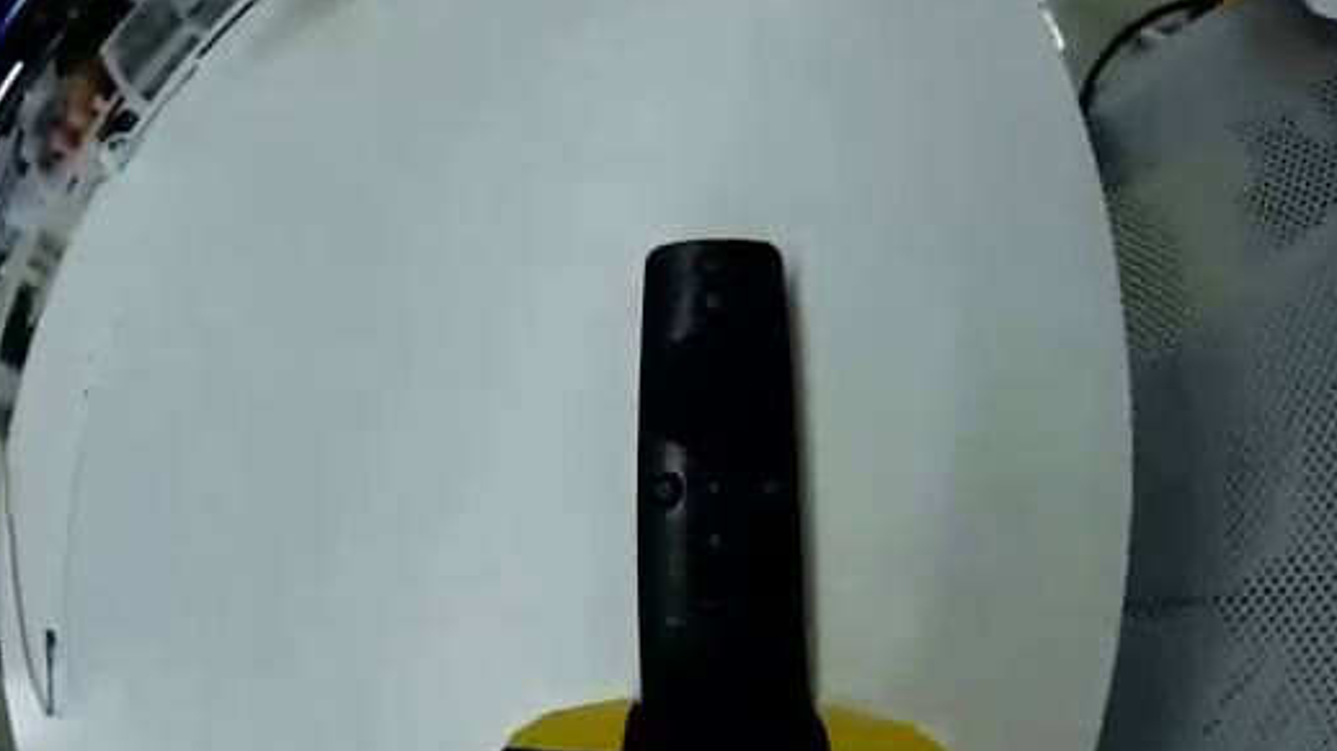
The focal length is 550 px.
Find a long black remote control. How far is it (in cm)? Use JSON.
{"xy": [726, 710], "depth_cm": 10.6}
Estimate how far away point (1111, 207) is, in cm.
16.1
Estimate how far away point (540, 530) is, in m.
0.137
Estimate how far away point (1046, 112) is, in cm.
16.9
